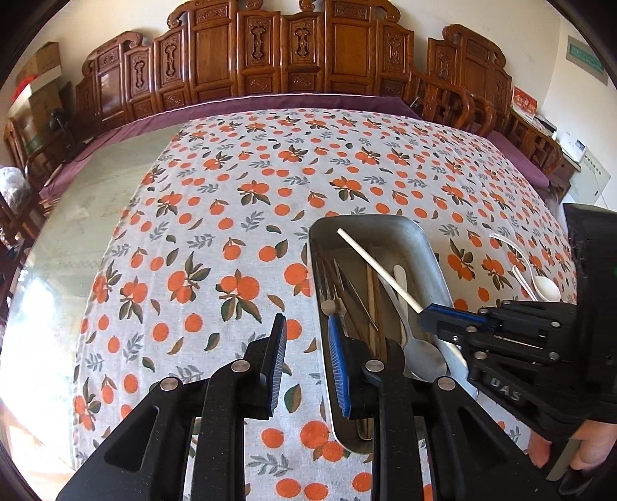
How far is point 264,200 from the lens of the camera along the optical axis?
32.2 centimetres

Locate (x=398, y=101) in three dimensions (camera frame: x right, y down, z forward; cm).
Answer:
(46.4, -82.3, 94.9)

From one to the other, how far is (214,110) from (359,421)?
1163 mm

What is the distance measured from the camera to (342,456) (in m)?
0.153

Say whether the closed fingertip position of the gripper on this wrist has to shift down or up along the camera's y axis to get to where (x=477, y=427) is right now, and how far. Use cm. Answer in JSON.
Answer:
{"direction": "down", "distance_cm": 1.6}

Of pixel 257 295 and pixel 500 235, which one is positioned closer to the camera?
pixel 257 295

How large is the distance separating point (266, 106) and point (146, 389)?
1027 mm

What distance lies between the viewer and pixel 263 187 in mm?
338

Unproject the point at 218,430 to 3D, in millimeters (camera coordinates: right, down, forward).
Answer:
(-24, 46, 49)

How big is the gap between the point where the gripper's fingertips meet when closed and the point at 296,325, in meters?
0.097

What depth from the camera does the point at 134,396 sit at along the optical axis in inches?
6.52

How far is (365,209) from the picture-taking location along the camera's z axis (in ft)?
1.041

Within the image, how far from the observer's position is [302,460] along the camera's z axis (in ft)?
0.494

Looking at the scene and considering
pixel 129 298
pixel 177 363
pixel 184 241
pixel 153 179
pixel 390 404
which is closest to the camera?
pixel 390 404

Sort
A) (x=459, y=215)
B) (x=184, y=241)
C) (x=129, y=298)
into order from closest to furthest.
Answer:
(x=129, y=298) < (x=184, y=241) < (x=459, y=215)

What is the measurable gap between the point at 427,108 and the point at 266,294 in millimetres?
1119

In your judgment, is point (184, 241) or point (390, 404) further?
point (184, 241)

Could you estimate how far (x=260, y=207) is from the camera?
12.31 inches

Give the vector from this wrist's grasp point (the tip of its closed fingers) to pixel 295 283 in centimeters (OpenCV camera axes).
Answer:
(-1.3, -1.2, 11.9)

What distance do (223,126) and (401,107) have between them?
88.6 cm

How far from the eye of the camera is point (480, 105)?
605 mm

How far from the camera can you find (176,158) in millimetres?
400

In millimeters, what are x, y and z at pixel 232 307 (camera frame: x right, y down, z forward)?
(-77, 46, 231)

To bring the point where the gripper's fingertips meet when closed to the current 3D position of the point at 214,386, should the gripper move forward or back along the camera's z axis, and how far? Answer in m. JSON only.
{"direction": "back", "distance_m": 0.064}

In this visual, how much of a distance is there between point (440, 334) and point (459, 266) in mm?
170

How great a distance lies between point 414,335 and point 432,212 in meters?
0.204

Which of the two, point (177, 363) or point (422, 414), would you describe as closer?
point (422, 414)
